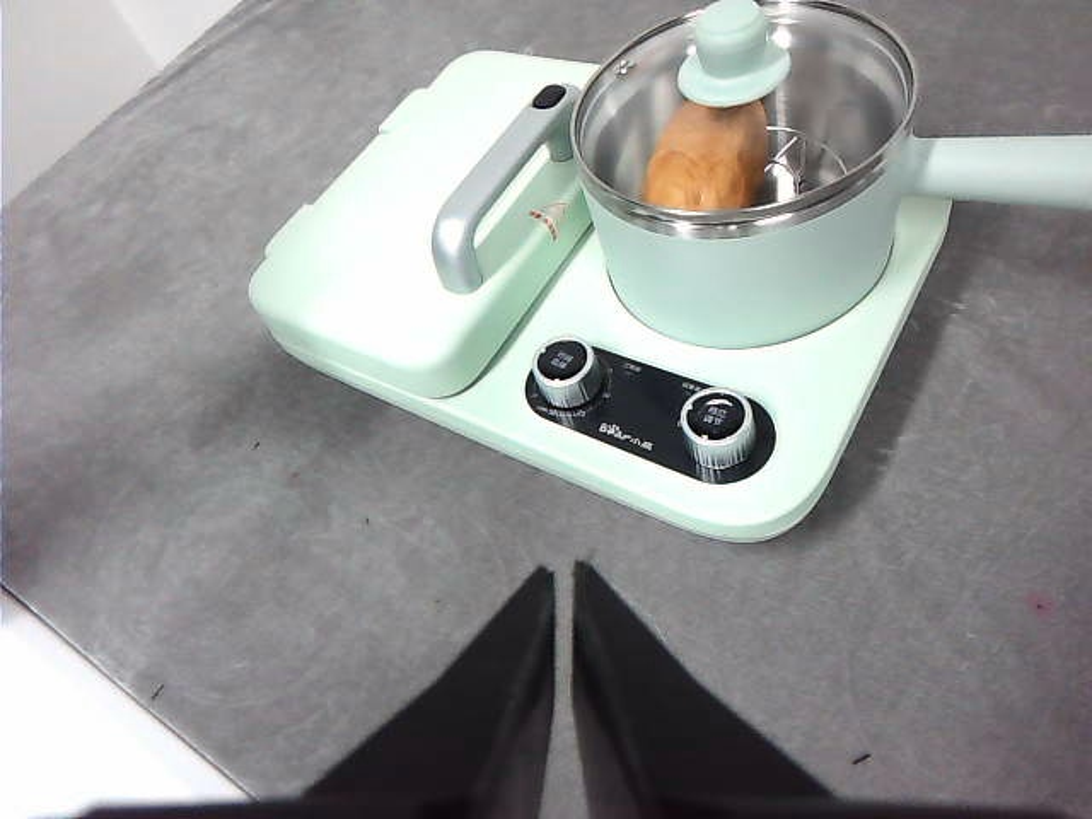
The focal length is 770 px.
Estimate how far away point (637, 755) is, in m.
0.072
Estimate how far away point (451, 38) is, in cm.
75.1
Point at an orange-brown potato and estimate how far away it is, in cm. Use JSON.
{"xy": [707, 166], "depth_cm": 35.5}
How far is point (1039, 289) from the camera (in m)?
0.435
